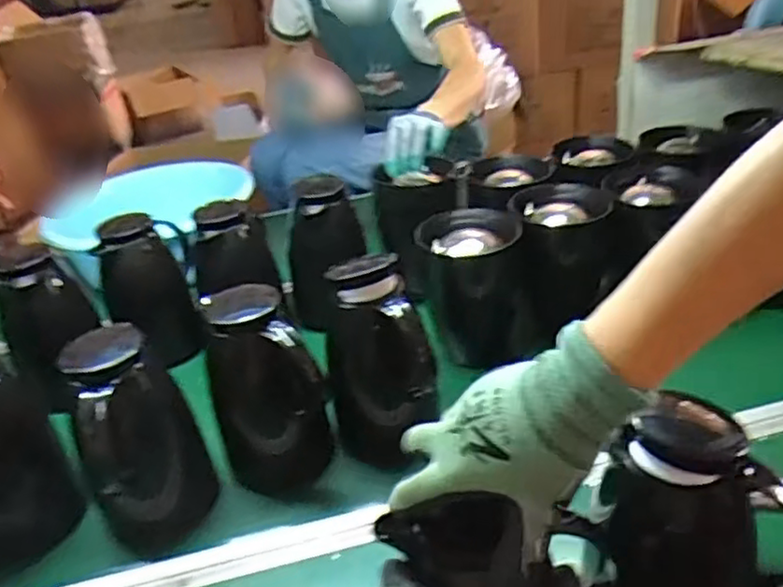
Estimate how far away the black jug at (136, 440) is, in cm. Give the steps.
Edges: (94, 328), (177, 544)
Physical size: about 25.0 cm
Apparent size = sqrt((177 - 94)^2 + (544 - 328)^2) = 231 px
Focal length: about 680 px
Distance = focal length * physical size / apparent size = 680 * 25.0 / 231 = 73.6 cm
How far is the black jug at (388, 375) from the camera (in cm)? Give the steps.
Edges: (369, 255), (394, 470)
Physical size: about 24.6 cm
Apparent size = sqrt((394 - 369)^2 + (470 - 255)^2) = 216 px
Distance = focal length * physical size / apparent size = 680 * 24.6 / 216 = 77.4 cm
